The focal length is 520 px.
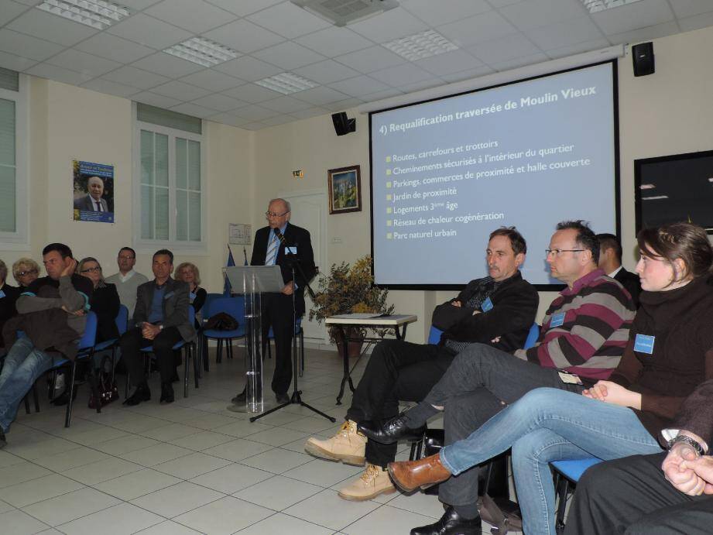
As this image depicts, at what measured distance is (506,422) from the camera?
1.65m

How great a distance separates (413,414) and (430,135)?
394 centimetres

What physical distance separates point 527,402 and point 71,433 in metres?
3.03

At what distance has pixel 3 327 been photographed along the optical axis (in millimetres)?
3621

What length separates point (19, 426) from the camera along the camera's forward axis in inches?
139

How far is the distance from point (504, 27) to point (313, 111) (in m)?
3.00

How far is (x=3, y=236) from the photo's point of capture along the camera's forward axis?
5262 millimetres

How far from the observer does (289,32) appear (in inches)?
183

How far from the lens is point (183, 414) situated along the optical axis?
383 centimetres

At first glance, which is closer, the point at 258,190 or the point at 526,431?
the point at 526,431

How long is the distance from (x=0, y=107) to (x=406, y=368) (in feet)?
17.3

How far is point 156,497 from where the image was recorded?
236 cm

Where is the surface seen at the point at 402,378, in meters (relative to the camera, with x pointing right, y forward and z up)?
(0.22, 2.41, -0.52)

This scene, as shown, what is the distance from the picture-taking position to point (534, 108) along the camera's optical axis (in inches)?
193

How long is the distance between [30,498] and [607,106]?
499cm

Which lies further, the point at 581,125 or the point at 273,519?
the point at 581,125

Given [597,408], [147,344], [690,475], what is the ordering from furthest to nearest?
[147,344]
[597,408]
[690,475]

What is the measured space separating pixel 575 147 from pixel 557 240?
2960 millimetres

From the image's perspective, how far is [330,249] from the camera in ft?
22.9

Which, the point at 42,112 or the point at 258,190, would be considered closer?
the point at 42,112

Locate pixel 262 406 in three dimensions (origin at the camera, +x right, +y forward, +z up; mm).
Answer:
(-692, 3816, -1016)

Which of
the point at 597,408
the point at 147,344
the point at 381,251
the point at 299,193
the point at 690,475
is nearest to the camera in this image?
the point at 690,475

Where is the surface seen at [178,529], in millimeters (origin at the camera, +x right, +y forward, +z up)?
(-695, 2031, -1024)
